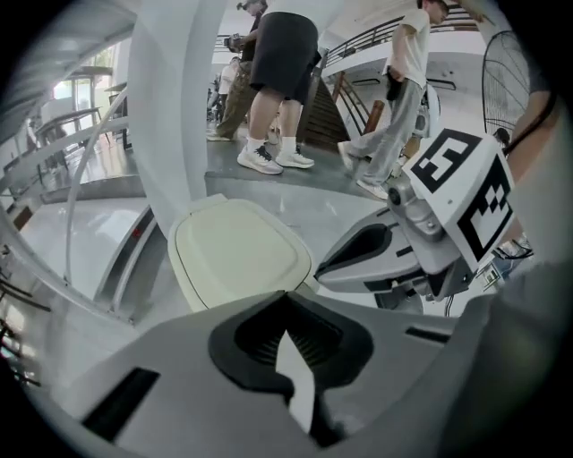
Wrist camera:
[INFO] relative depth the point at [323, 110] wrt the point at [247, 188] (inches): 80.0
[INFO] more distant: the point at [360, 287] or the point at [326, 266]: point at [326, 266]
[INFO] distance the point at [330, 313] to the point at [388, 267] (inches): 2.1
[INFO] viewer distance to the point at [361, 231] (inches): 5.2
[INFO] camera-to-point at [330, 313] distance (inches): 2.6
